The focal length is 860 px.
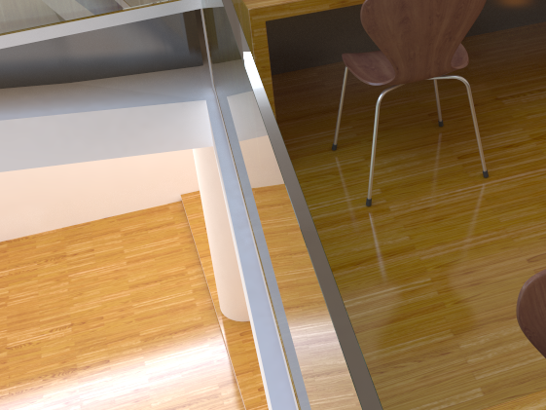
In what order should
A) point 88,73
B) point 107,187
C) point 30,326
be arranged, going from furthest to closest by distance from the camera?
point 107,187
point 30,326
point 88,73

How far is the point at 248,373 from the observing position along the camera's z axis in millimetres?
6241

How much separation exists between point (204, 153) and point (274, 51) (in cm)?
243

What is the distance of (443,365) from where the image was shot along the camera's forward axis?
215 centimetres

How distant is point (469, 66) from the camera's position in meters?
3.43

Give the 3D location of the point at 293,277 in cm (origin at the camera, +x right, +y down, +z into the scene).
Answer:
(4, 14, 164)

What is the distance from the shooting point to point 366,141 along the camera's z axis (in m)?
3.04

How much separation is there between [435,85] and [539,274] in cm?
169

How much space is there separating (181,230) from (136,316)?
1.10m

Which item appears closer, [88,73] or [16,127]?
[16,127]

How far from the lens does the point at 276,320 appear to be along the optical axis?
7.64 feet

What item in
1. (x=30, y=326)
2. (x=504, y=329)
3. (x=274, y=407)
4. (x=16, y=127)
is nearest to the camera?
(x=504, y=329)

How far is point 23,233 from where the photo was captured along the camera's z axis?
799cm

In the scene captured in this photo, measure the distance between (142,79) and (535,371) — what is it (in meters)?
2.16

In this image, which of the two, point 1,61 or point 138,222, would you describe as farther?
point 138,222

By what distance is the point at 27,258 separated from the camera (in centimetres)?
773

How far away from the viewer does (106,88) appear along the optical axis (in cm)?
357

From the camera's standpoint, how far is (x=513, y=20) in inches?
145

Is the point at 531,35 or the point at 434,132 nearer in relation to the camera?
the point at 434,132

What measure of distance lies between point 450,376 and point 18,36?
6.56 ft

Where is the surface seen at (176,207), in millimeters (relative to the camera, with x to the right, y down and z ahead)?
(-884, 22, 8124)

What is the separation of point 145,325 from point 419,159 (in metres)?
4.35

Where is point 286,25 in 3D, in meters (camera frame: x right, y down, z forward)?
(0.05, -0.72, 3.43)
